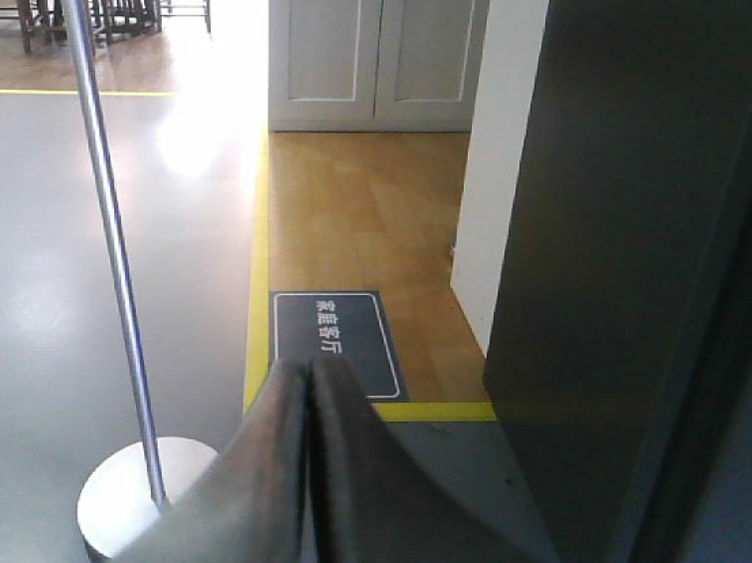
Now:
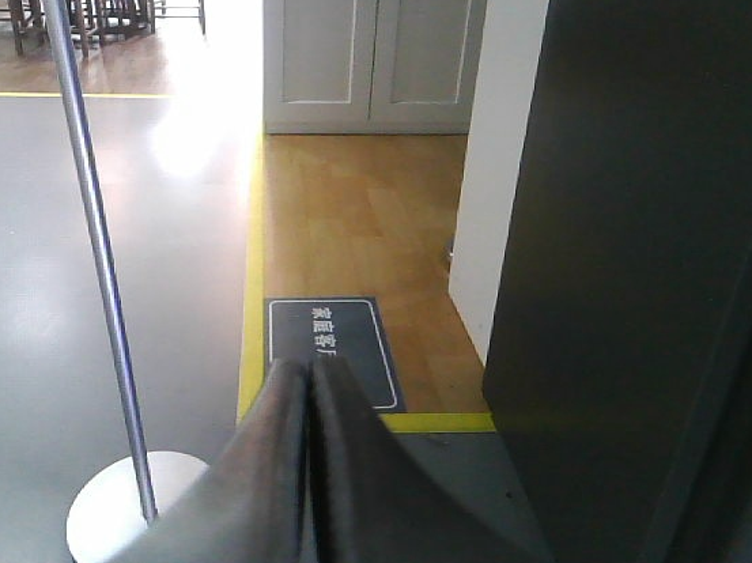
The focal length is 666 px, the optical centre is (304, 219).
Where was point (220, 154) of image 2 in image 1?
[226, 151]
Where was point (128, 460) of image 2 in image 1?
[138, 445]
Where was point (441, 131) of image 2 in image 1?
[444, 129]
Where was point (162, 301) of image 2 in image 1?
[169, 293]
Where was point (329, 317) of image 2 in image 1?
[333, 310]
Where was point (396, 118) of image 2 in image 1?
[400, 117]
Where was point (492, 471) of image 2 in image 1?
[492, 458]
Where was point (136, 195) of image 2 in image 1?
[143, 190]
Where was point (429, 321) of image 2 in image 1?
[431, 314]
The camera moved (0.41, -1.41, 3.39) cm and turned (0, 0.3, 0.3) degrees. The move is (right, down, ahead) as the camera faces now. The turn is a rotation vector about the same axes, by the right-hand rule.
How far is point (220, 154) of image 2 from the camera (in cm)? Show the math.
Match in image 1: (226, 151)
Lens distortion: small
Corrected for the turn = (226, 151) rotated by (0, -0.3, -0.3) degrees = (222, 151)
Parallax in y = 151 - 154 = -3 px, too small to triangulate
Depth by eye ≈ 280.0 cm
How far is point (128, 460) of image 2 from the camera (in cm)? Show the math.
Match in image 1: (138, 445)
Lens distortion: small
Corrected for the turn = (138, 445) rotated by (0, -0.3, -0.3) degrees = (135, 446)
Parallax in y = 446 - 460 = -14 px
Pixels from centre = 446 - 219 = 227 px
Depth = (focal length * move down - pixels from centre * move ahead) / parallax = (666 * (-1.41) - 227 * 3.39) / (-14) = (-939.06 - 769.53) / (-14) = -1708.59 / (-14) = 122.0 cm
